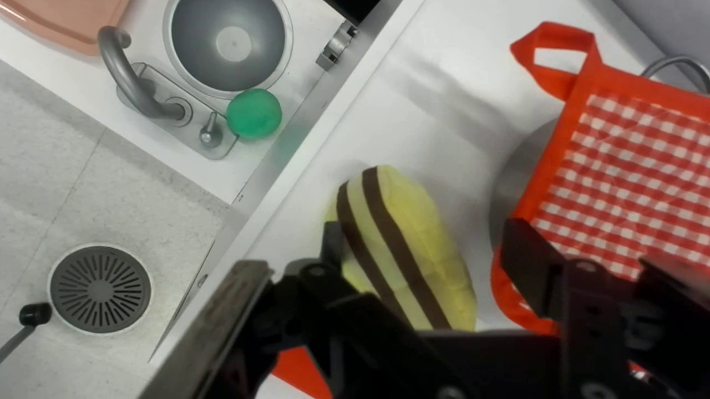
how far the plump yellow sponge near column 407, row 250 from the white counter near column 471, row 50
No need to be exact. Say it as you would aloud.
Eleven centimetres
Estimate the true distance between pixel column 48, row 237 and the round metal sink near column 199, row 32. No need to be exact. Say it as you would aloud.
Seventy-six centimetres
Who is nearer to the camera, the plump yellow sponge near column 407, row 250 or the white counter near column 471, row 50?
The plump yellow sponge
Of the round metal sink near column 199, row 32 and pixel column 48, row 237, which one is farther from the camera?
Pixel column 48, row 237
Tell me how far into the scene pixel column 555, row 195 sits, measured from the camera. No need to be exact. Say it as you would aloud.
Seventeen centimetres
